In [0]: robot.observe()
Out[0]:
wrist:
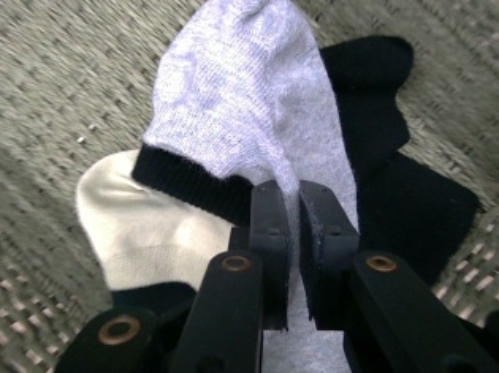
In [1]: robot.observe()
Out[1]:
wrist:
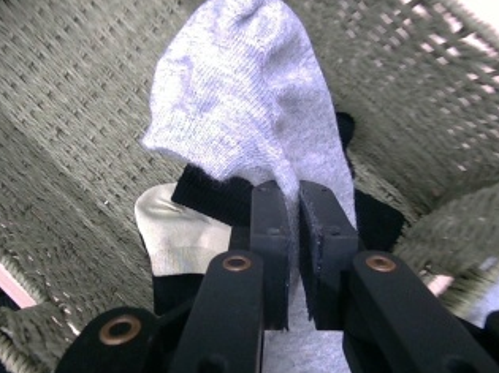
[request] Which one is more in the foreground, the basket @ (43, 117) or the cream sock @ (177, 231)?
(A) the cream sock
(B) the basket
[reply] A
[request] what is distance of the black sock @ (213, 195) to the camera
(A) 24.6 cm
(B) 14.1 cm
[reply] A
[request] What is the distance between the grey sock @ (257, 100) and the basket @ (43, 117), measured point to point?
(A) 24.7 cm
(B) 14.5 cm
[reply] A
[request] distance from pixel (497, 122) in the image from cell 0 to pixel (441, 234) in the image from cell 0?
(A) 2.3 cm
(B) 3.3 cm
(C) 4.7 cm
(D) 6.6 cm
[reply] D
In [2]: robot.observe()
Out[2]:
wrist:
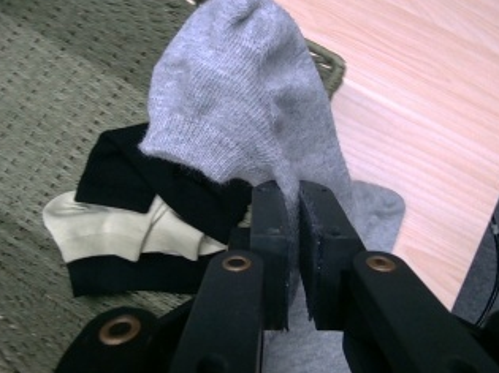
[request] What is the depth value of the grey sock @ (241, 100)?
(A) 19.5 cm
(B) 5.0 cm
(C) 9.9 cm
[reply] C
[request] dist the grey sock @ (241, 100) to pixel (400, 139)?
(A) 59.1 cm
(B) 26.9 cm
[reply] B
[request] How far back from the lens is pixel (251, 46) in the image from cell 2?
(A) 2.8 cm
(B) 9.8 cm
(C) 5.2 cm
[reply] B
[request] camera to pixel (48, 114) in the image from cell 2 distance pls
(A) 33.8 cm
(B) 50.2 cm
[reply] A
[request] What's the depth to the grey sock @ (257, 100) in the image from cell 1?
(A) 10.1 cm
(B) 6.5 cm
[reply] A
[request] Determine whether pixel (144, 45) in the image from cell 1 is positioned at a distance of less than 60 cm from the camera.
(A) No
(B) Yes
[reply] B
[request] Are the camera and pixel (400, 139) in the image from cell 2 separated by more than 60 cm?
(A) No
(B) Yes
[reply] A
